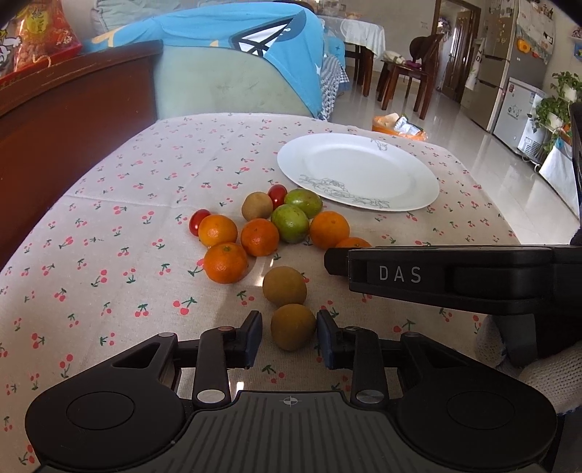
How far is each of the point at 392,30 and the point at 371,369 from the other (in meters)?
4.864

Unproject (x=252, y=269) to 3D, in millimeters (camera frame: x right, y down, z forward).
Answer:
(-30, 13, 204)

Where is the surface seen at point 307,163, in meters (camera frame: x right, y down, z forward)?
(0.019, -0.109, 0.321)

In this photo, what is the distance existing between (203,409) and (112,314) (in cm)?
14.8

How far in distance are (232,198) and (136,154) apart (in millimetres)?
200

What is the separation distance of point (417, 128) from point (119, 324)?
0.905 m

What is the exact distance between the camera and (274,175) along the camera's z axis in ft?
1.009

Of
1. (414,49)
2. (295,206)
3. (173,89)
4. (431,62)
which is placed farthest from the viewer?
(414,49)

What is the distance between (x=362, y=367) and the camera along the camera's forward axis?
74 mm

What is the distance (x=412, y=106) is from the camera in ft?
7.099

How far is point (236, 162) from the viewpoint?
1.066ft

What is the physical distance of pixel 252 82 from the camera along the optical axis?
0.407 m

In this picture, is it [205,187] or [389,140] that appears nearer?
[205,187]

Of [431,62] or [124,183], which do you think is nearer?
[124,183]

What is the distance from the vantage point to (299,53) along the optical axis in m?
0.366

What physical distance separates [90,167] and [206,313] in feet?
1.054

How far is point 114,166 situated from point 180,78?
0.238 meters

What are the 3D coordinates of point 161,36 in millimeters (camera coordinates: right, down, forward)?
(-245, -406, 344)

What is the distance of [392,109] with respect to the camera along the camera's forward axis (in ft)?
6.358

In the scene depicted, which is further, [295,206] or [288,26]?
[288,26]

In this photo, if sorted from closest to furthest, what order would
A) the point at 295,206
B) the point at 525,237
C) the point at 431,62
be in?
1. the point at 295,206
2. the point at 525,237
3. the point at 431,62

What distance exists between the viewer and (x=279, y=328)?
0.495ft

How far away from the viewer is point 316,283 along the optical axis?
19.8 cm
